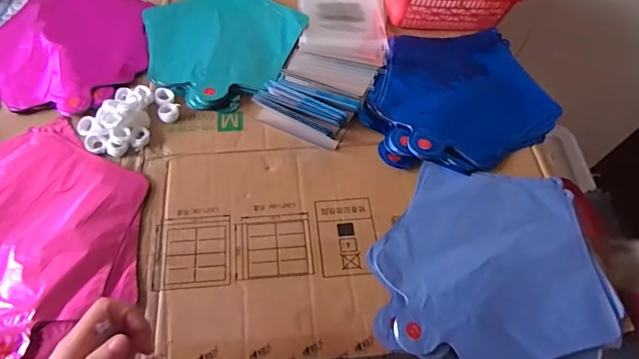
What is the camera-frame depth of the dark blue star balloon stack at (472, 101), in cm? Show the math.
Edge pixels: (359, 111), (561, 111)
Physical size across the view: about 28.1 cm
Size in the image = 561 - 359 = 202 px
Focal length: about 430 px
Depth = focal length * physical size / size in the image = 430 * 28.1 / 202 = 59.8 cm
